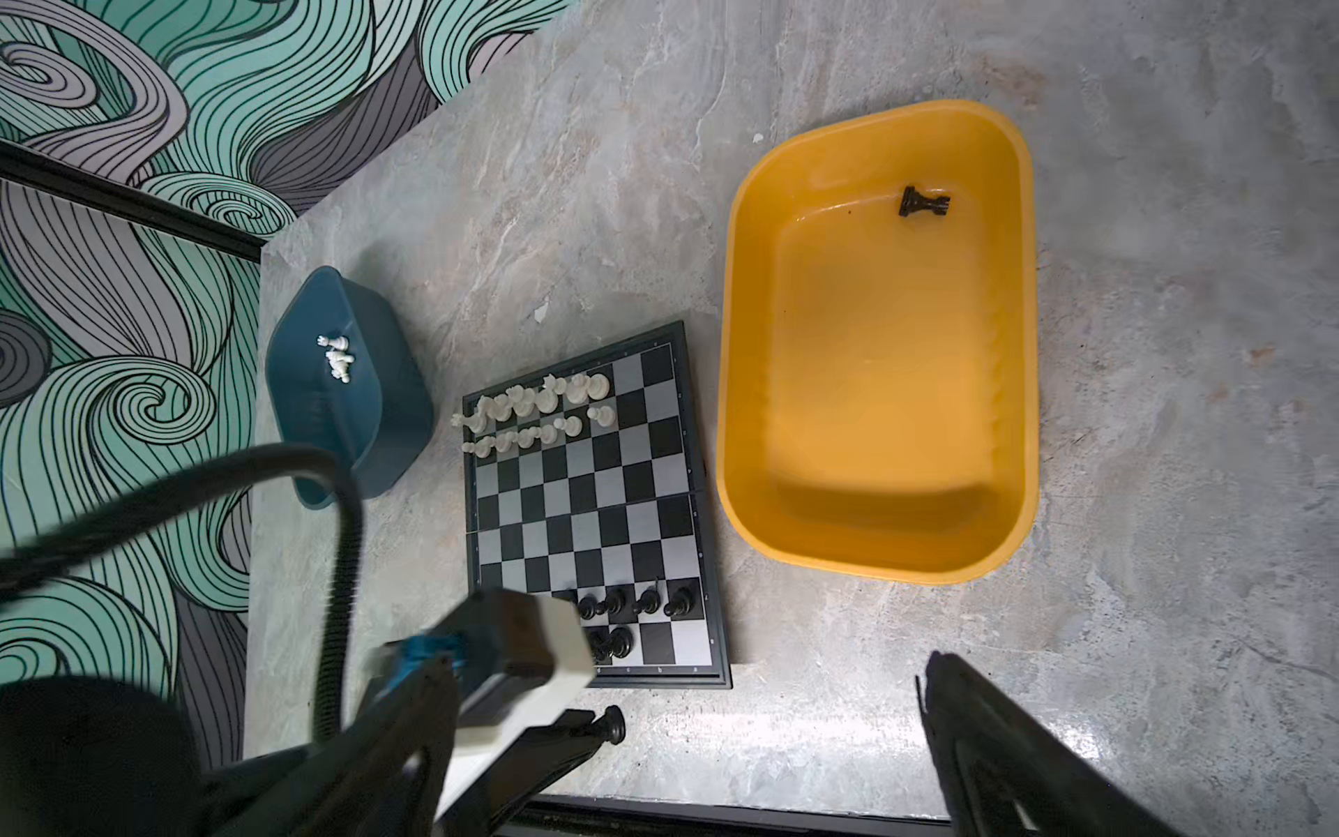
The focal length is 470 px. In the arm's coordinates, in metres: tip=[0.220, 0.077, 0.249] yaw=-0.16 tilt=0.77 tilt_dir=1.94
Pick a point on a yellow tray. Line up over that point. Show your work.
Yellow tray: pixel (876, 443)
Where the gripper would land: (830, 568)
Gap right in the picture ≈ 0.023 m
Gap up in the picture ≈ 0.069 m
Picture right, in the arm's axes = (cos(yaw), sin(yaw)) = (cos(-0.16), sin(-0.16)) = (0.987, -0.159)
Picture up, in the arm's axes = (-sin(yaw), cos(yaw)) = (0.159, 0.987)
Move = gap right × picture right + gap up × picture up = 0.023 × (0.987, -0.159) + 0.069 × (0.159, 0.987) = (0.034, 0.064) m
New position = tip + move = (0.220, 0.077) + (0.034, 0.064) = (0.254, 0.141) m
Length of the move = √(0.034² + 0.064²) = 0.072 m
Lined up before moving (within 0.02 m)? 0.072 ≥ 0.02, so no
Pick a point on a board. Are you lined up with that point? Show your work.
Board: pixel (588, 513)
Where the gripper would land: (830, 568)
Gap right in the picture ≈ -0.197 m
Gap up in the picture ≈ 0.026 m
Picture right, in the arm's axes = (cos(yaw), sin(yaw)) = (cos(-0.16), sin(-0.16)) = (0.987, -0.159)
Picture up, in the arm's axes = (-sin(yaw), cos(yaw)) = (0.159, 0.987)
Move = gap right × picture right + gap up × picture up = -0.197 × (0.987, -0.159) + 0.026 × (0.159, 0.987) = (-0.190, 0.057) m
New position = tip + move = (0.220, 0.077) + (-0.190, 0.057) = (0.030, 0.134) m
Length of the move = √((-0.190)² + 0.057²) = 0.198 m
Lined up (within 0.02 m)? 0.198 ≥ 0.02, so no
